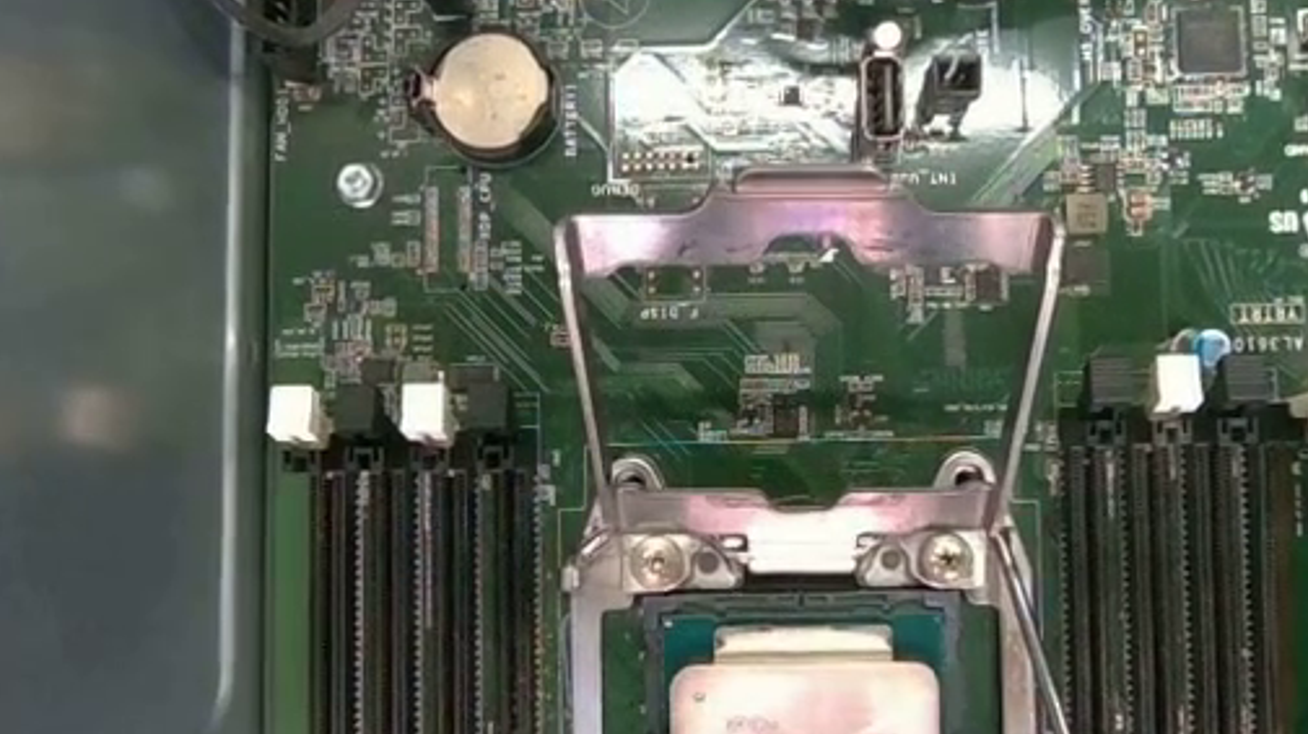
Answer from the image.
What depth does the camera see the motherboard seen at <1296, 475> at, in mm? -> Somewhere near 160 millimeters.
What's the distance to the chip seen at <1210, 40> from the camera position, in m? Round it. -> It's 0.18 meters away.
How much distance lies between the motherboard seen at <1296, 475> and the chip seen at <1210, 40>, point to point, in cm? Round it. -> Looks like 8 centimeters.
